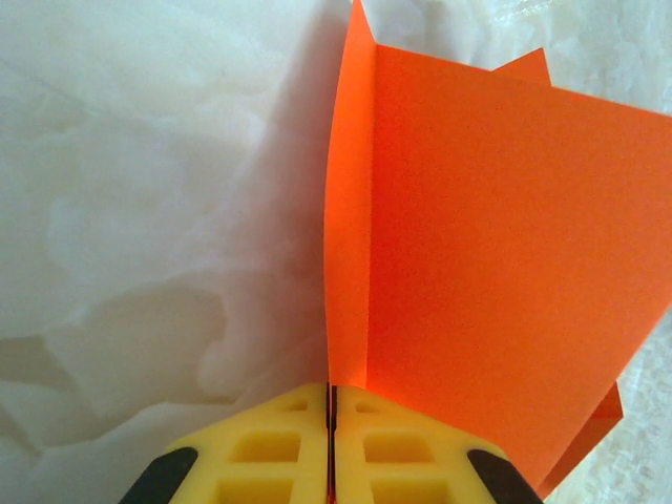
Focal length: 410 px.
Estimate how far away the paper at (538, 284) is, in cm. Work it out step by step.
Physical size ≈ 6.6 cm
Opposite edges: (370, 244), (661, 313)
Apparent size = √((661 - 370)² + (313 - 244)²) = 299 px
Depth = focal length × physical size / apparent size = 410 × 6.6 / 299 = 9.1 cm
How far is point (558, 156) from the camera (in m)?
0.085
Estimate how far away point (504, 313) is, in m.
0.097
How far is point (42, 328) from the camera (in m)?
0.065
